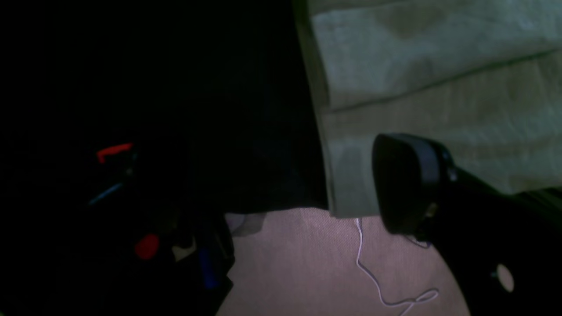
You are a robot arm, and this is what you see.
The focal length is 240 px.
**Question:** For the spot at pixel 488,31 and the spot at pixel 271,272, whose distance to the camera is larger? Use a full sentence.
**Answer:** In this photo, of the spot at pixel 488,31 and the spot at pixel 271,272, the more distant one is the spot at pixel 271,272.

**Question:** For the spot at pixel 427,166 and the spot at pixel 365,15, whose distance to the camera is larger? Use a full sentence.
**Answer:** In this photo, of the spot at pixel 427,166 and the spot at pixel 365,15, the more distant one is the spot at pixel 365,15.

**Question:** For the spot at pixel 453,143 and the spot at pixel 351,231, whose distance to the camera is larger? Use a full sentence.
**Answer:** In this photo, of the spot at pixel 453,143 and the spot at pixel 351,231, the more distant one is the spot at pixel 351,231.

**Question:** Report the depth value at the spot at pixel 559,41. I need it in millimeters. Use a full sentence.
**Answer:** From where the picture was taken, the spot at pixel 559,41 is about 122 mm away.

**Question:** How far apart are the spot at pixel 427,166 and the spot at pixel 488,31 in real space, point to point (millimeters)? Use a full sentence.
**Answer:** The spot at pixel 427,166 and the spot at pixel 488,31 are 120 mm apart.

